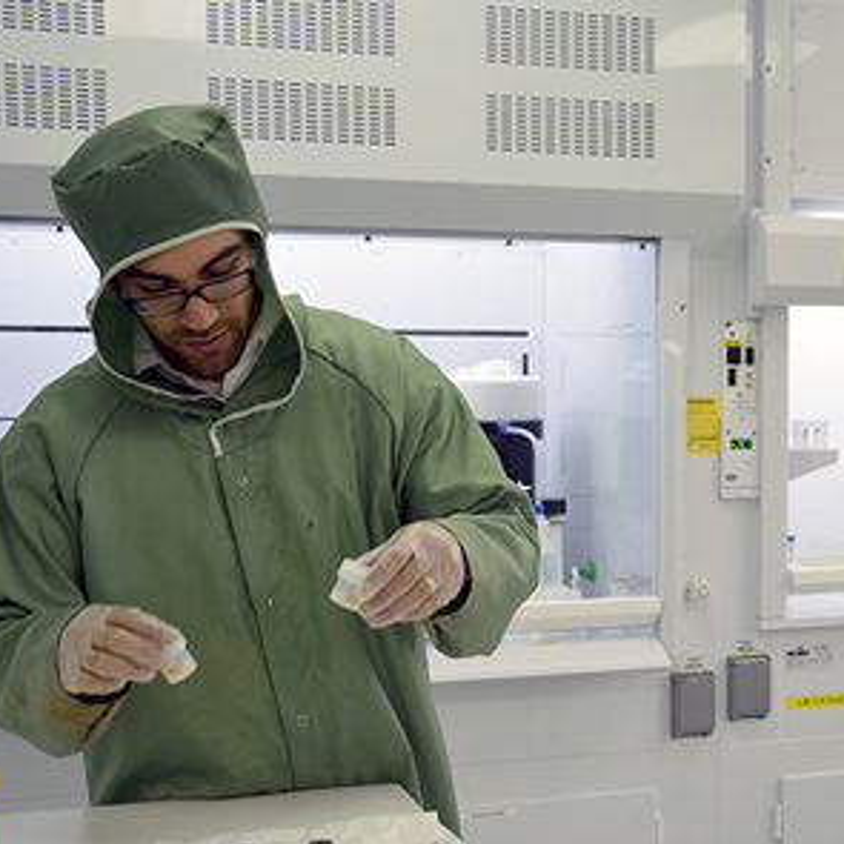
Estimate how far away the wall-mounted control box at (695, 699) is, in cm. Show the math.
Edge pixels: (692, 668), (693, 738)
Actual size ≈ 16.3 cm
Size in pixels = √((693 - 692)² + (738 - 668)²) = 70 px
Focal length ≈ 1240 px
Depth = focal length × actual size / size in pixels = 1240 × 16.3 / 70 = 288.7 cm
